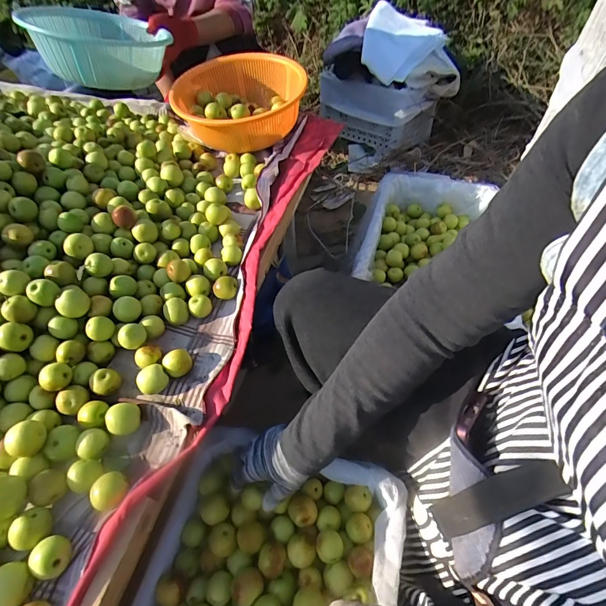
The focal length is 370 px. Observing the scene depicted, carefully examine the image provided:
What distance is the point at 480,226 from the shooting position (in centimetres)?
29.5

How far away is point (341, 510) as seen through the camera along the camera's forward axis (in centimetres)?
49.2

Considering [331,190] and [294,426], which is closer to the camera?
[294,426]

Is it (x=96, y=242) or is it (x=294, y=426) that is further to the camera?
(x=96, y=242)

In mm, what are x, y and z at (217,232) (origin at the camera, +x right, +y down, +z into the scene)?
(-138, -113, 592)

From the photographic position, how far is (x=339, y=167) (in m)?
1.404

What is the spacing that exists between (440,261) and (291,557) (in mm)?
382

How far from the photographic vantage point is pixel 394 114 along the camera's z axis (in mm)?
1341

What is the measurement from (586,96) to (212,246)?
49.5 cm

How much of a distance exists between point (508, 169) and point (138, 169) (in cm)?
131.7

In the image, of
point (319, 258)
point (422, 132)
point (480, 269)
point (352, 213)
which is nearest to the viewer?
point (480, 269)

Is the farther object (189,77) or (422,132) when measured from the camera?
(422,132)

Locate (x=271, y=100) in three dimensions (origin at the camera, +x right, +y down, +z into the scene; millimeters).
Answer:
(-67, -430, 780)

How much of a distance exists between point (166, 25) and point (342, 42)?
0.738 metres

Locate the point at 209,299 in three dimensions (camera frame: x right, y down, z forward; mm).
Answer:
(-128, -5, 505)

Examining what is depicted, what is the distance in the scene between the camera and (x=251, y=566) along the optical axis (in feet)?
1.440

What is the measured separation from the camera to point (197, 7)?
96.2 centimetres

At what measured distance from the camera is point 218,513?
0.461 metres

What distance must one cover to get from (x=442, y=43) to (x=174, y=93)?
1042 mm

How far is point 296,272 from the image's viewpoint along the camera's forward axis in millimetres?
1062

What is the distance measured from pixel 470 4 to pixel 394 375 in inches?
75.93

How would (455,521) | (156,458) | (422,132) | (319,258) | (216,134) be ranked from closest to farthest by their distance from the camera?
(455,521)
(156,458)
(216,134)
(319,258)
(422,132)

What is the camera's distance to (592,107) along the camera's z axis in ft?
0.692
